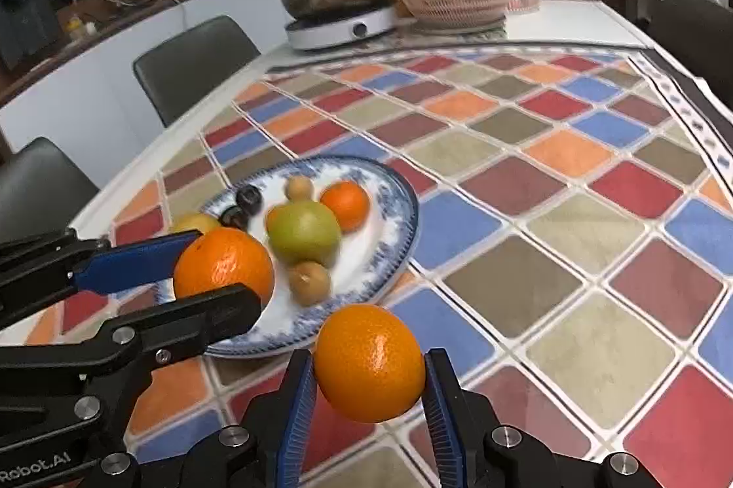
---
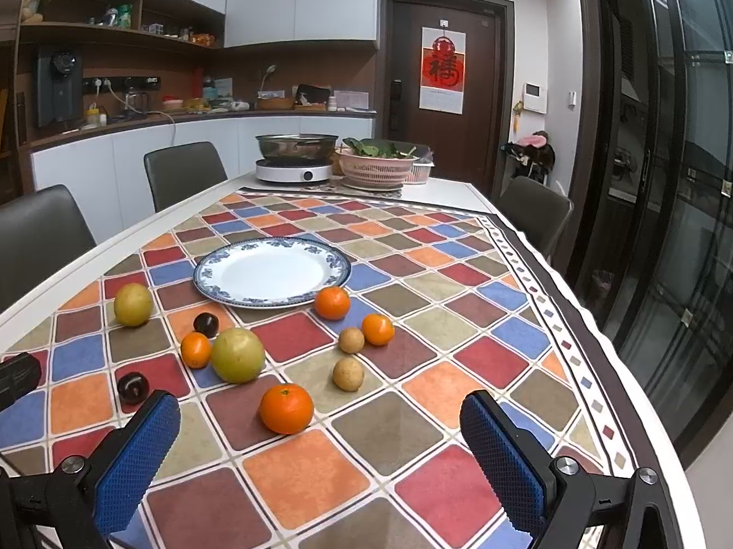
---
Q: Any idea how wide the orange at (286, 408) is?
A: Approximately 4.0 cm.
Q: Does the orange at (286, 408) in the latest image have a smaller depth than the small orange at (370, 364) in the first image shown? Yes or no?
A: No.
